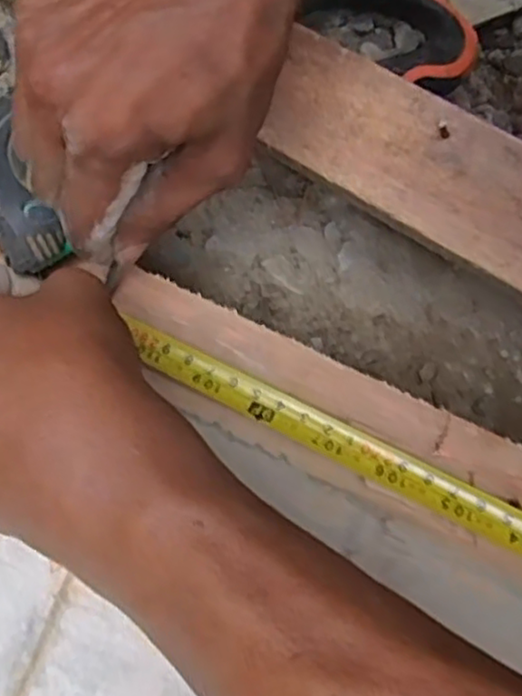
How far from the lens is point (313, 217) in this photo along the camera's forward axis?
0.394m

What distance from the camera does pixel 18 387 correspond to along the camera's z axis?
18.0cm

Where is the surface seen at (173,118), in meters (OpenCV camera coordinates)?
(-0.026, -0.068, 0.198)

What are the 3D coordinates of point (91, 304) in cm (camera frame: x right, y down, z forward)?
(-5.1, -1.3, 20.6)

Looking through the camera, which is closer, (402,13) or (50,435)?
(50,435)

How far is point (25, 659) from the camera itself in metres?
0.250

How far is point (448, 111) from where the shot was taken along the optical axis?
30.9cm

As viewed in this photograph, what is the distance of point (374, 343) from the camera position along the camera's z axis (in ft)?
1.264

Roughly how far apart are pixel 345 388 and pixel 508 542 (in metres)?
0.077

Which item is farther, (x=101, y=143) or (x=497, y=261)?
(x=497, y=261)

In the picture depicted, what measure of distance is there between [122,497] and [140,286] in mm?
132

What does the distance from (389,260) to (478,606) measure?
0.669 feet

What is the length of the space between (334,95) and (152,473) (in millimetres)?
220

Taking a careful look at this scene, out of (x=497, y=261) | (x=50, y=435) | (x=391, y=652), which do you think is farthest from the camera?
(x=497, y=261)

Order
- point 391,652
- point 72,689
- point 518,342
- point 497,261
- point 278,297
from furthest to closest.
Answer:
point 518,342 → point 278,297 → point 497,261 → point 72,689 → point 391,652

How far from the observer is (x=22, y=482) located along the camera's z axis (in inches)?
6.98

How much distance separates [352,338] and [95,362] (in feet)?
0.706

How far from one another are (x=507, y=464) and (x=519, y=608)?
0.161 ft

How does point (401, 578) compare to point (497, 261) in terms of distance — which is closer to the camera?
point (401, 578)

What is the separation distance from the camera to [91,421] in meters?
0.175

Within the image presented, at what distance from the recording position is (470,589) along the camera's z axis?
260 mm

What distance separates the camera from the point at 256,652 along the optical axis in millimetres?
149

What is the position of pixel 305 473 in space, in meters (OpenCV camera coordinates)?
(0.017, 0.046, 0.267)
